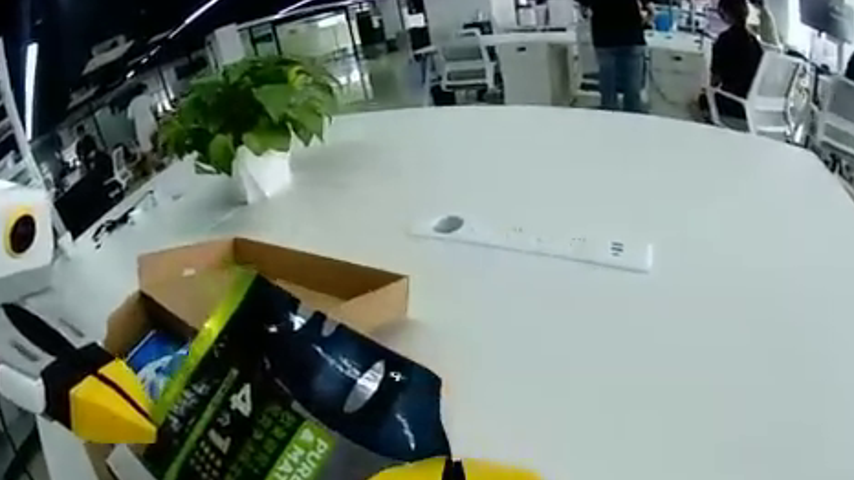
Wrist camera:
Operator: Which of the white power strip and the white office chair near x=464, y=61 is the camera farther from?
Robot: white office chair
